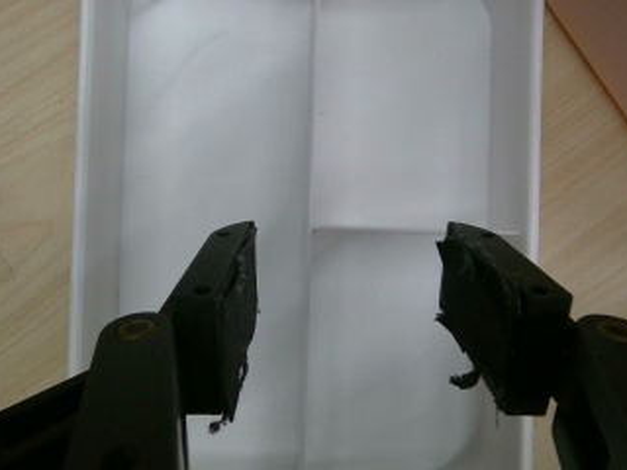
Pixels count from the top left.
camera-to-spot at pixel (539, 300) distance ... 7 cm
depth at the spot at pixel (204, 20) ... 17 cm
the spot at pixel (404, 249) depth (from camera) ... 17 cm
